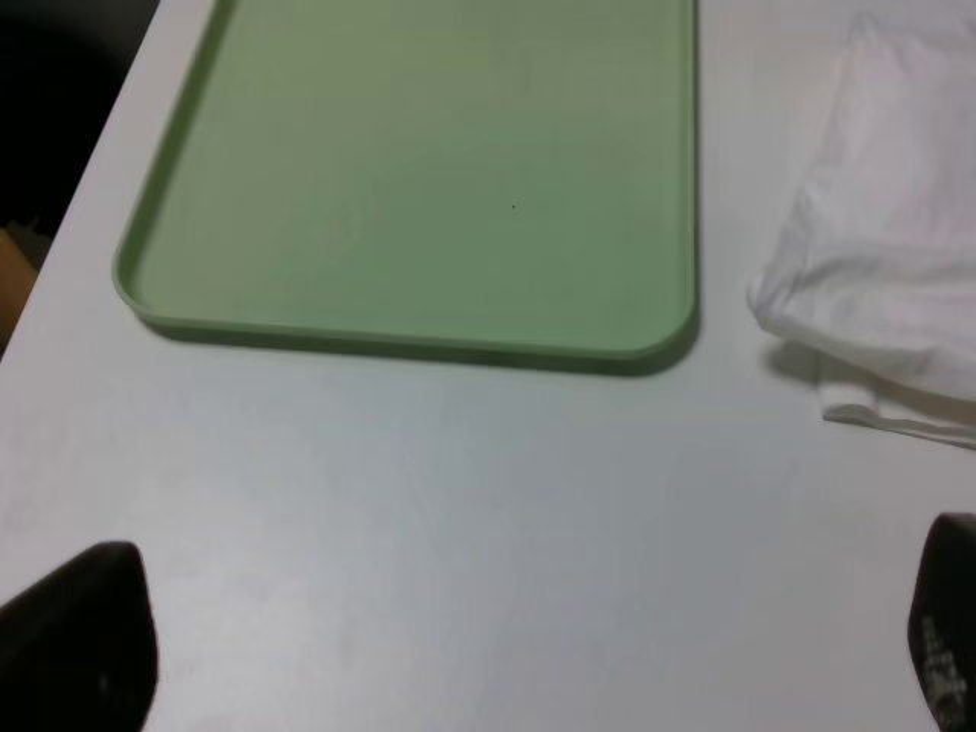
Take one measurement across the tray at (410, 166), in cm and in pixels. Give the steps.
True span ≈ 26.3 cm
Edge pixels: (145, 187), (694, 187)
Span in the image = 694 − 145 = 549 px
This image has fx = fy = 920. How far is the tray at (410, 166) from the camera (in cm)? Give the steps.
Distance = focal length × true span ÷ span in the image = 920 × 26.3 ÷ 549 = 44.1 cm
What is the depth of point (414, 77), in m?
0.489
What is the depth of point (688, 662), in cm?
34.0
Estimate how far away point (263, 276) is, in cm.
42.7
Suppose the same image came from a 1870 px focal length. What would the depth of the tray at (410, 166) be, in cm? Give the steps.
Distance = focal length × true span ÷ span in the image = 1870 × 26.3 ÷ 549 = 89.6 cm
